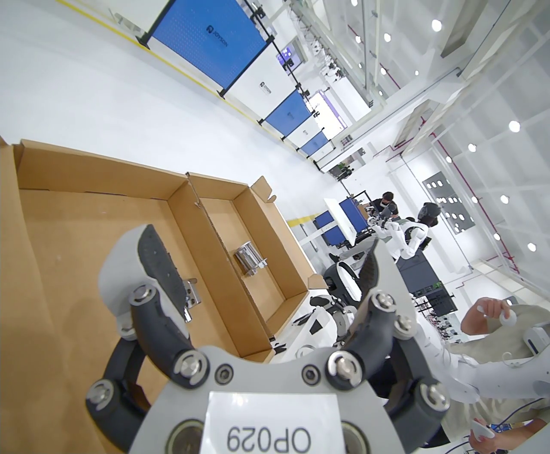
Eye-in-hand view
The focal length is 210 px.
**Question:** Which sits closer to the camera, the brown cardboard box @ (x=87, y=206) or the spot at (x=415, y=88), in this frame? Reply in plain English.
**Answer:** Of the brown cardboard box @ (x=87, y=206) and the spot at (x=415, y=88), the lower depth value goes to the brown cardboard box @ (x=87, y=206).

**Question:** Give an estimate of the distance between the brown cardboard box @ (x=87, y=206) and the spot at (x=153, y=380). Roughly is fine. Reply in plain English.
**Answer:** Taking depth into account, the brown cardboard box @ (x=87, y=206) and the spot at (x=153, y=380) are 23 centimeters apart.

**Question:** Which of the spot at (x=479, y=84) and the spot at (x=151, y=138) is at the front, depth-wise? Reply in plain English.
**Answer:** Of the spot at (x=479, y=84) and the spot at (x=151, y=138), the camera is closer to the spot at (x=151, y=138).

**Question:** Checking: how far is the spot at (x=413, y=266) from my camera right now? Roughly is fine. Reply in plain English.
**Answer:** Measured from the camera, the spot at (x=413, y=266) is 434 centimeters away.

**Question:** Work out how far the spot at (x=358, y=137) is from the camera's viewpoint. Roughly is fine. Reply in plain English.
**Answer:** The z-distance from the camera to the spot at (x=358, y=137) is 575 centimeters.

